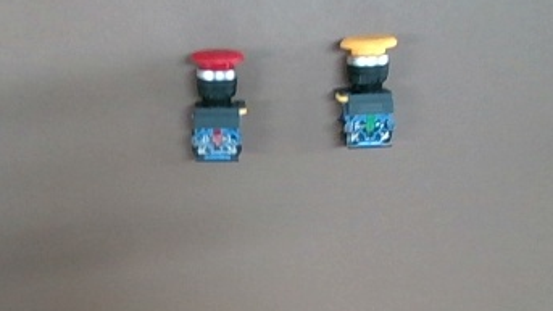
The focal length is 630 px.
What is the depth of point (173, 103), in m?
0.469
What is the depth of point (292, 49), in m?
0.456
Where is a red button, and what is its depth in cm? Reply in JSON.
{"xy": [207, 58], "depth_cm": 43.0}
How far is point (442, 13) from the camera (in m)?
0.448
